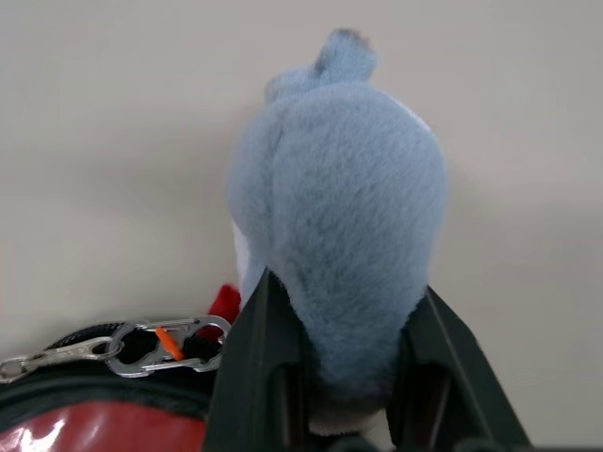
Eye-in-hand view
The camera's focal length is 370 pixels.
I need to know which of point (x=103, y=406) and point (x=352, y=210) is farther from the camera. Point (x=103, y=406).
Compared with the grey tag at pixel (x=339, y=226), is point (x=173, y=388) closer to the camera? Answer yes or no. No.
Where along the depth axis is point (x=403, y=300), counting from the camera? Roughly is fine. 62 millimetres.
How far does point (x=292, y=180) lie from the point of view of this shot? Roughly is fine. 62 millimetres.
